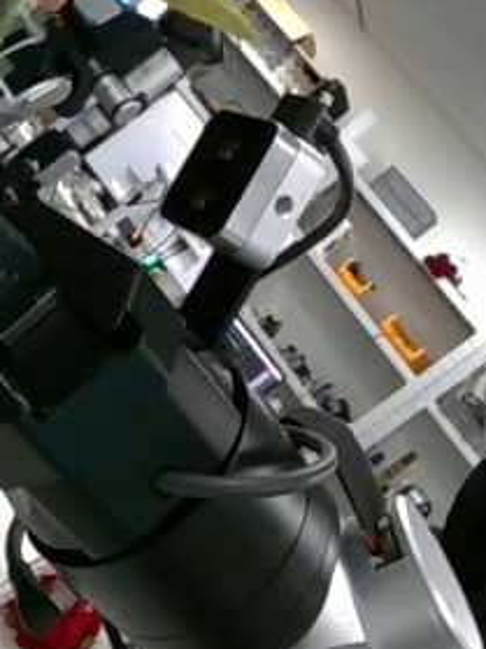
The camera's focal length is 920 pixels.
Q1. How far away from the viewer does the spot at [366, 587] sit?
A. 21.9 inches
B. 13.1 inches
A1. B.

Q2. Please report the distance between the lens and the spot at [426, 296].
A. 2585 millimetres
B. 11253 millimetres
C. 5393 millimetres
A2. C.

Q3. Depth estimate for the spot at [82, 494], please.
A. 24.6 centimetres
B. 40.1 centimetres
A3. A.

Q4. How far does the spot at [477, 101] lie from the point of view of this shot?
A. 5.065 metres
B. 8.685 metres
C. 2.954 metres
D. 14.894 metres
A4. A.

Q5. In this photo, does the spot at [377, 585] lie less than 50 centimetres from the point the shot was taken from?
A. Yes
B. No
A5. A.

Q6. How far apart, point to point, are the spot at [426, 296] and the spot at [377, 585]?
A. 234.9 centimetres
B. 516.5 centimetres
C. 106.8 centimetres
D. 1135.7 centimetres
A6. B.

